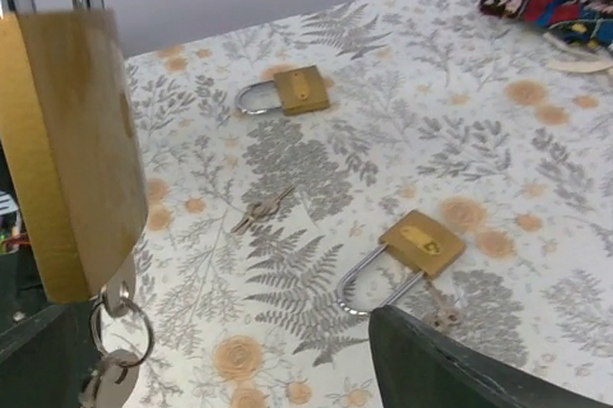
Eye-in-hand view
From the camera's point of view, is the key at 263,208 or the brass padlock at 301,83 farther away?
the brass padlock
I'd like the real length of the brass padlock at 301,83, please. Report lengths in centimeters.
10.3 cm
